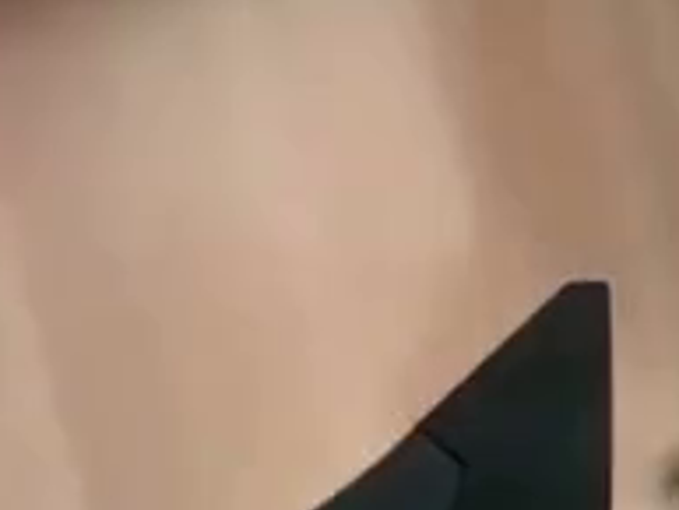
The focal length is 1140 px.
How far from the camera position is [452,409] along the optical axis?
0.08 metres

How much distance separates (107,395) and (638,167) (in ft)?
0.63

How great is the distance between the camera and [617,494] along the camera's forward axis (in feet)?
1.30

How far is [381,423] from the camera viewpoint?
1.276 feet

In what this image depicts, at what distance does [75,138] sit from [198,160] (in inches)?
1.48

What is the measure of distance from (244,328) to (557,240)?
0.11 m

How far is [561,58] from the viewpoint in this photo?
40.2 cm

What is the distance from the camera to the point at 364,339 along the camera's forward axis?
390 mm

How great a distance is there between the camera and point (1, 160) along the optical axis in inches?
14.98

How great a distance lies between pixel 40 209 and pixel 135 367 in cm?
5.7

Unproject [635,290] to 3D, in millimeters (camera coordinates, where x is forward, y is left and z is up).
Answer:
(400, -105, -13)

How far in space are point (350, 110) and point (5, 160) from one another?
10.7cm

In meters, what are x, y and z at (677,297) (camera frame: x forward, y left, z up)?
(0.402, -0.122, -0.016)

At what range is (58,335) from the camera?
0.38 metres

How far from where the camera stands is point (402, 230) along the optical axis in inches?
15.45

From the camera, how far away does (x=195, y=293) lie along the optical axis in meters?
0.39

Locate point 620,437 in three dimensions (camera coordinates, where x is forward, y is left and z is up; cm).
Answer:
(39.7, -9.9, -6.4)

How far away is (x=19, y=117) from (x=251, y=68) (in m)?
0.07
